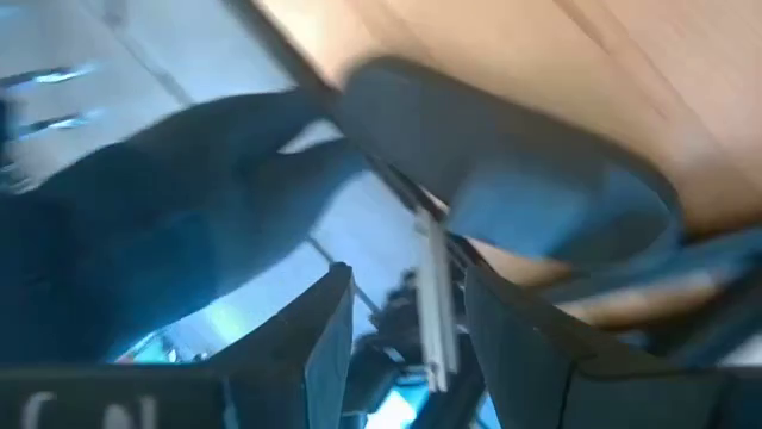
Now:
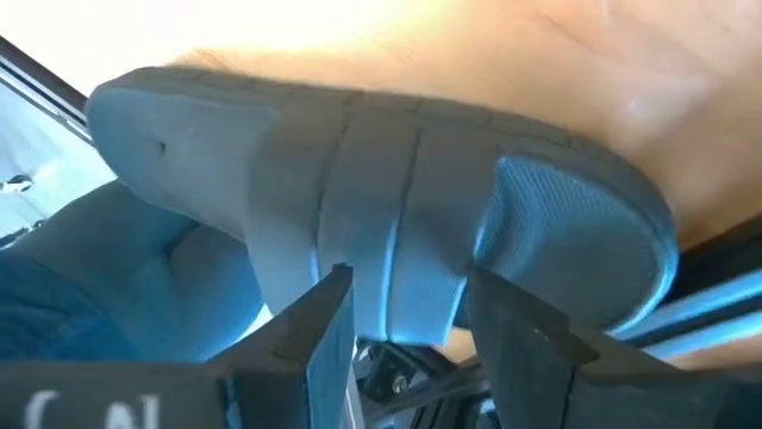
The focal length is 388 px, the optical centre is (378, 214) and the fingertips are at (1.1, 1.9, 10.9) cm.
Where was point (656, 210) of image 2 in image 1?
[676, 209]
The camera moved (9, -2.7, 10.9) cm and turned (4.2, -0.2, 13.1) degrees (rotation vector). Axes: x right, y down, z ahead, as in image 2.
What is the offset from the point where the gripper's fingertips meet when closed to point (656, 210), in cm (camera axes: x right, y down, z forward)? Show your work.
Match in image 1: (676, 209)
Lens distortion: too large to triangulate
Depth by eye ≈ 10.8 cm
Right of the camera ≈ 7.9 cm
Down from the camera ≈ -0.1 cm
Offset = (right, down, depth) − fingertips = (7.9, -0.1, 10.8) − (1.1, 1.9, 10.9) = (6.8, -2.0, -0.1) cm
Would the fingertips close on that exact spot? no
